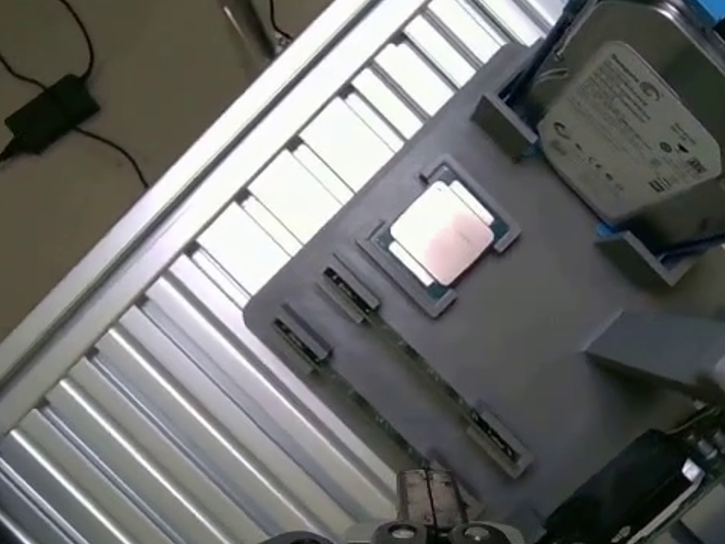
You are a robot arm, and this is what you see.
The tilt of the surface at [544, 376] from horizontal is 0°.
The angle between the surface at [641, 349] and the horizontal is 88°.
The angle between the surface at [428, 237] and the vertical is 89°.
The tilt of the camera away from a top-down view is 3°.
